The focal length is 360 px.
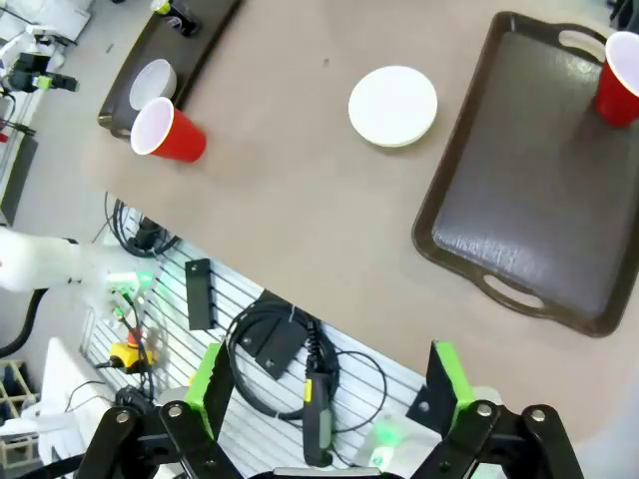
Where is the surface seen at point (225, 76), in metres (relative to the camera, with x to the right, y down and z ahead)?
(-0.177, -0.317, 0.604)

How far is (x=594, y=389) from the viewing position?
0.334 meters

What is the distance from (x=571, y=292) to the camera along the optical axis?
35.9 cm

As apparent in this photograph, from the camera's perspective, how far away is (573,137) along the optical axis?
1.227ft

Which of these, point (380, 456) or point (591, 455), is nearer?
point (591, 455)

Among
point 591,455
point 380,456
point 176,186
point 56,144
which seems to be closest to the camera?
point 591,455

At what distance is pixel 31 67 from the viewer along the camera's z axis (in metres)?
0.493

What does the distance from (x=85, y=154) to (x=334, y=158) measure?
0.683m

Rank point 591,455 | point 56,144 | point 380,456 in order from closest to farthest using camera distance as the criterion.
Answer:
point 591,455
point 380,456
point 56,144

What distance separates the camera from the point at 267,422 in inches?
25.49

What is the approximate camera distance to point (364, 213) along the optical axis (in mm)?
477

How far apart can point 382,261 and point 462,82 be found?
0.277 metres

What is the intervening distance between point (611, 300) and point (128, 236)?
962mm

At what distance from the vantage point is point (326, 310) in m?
0.481

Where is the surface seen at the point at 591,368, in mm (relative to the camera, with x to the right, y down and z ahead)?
(337, 151, 340)

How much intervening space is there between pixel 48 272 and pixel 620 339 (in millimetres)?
992

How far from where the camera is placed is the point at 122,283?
2.506 ft

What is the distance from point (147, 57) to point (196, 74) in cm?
22.2

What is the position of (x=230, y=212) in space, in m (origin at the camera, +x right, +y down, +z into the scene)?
(-0.143, -0.056, 0.561)

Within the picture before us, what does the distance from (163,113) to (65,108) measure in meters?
3.129

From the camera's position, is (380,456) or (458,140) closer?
(458,140)

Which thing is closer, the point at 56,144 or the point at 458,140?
the point at 458,140

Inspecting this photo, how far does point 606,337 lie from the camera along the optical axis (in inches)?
13.33
